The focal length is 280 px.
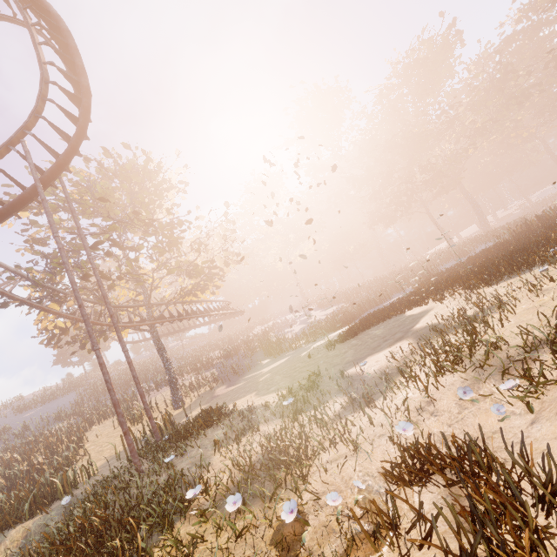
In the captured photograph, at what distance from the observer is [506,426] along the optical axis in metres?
3.64

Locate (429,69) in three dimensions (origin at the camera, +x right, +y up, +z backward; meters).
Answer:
(24.75, 34.31, -45.66)

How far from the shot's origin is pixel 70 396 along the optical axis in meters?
45.0

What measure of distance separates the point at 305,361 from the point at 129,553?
9.72m

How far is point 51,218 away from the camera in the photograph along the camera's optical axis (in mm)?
9234

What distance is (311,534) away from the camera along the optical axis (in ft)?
10.9

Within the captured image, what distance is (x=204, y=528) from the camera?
13.8 ft

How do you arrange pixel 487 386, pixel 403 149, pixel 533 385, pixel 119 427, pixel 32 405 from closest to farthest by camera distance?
pixel 533 385 < pixel 487 386 < pixel 119 427 < pixel 403 149 < pixel 32 405

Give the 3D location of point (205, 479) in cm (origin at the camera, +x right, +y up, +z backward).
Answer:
(-148, -410, -567)

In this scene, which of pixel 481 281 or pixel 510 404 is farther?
pixel 481 281

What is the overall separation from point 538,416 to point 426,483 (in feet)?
5.44

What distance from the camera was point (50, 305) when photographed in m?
18.0

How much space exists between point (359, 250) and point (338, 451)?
5479cm

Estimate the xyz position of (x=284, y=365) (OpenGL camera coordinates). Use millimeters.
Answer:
(332, -5087, -16359)

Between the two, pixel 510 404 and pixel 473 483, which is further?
pixel 510 404

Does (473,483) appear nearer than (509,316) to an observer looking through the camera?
Yes

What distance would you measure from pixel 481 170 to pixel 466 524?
88566 millimetres

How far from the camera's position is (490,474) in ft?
9.47

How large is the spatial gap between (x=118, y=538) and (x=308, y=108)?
63.6 metres

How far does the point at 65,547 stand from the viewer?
17.0 feet

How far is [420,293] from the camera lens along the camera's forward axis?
13.3 meters

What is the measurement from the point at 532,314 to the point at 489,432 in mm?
2604

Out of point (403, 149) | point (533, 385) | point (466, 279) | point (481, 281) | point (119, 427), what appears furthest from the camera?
point (403, 149)
